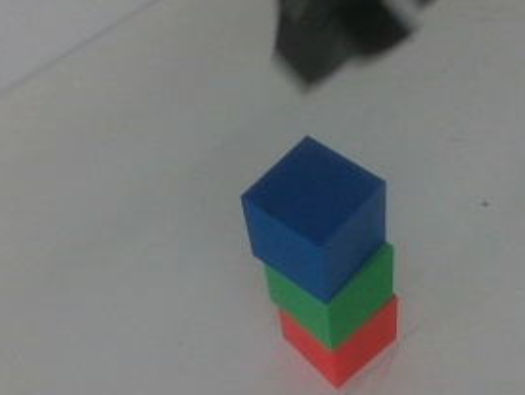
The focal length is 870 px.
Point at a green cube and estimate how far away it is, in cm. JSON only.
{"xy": [332, 319], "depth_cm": 45.6}
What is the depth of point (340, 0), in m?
0.28
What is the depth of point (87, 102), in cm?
70.4
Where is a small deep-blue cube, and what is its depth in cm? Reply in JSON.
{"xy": [315, 202], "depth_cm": 42.0}
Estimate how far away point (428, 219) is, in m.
0.60
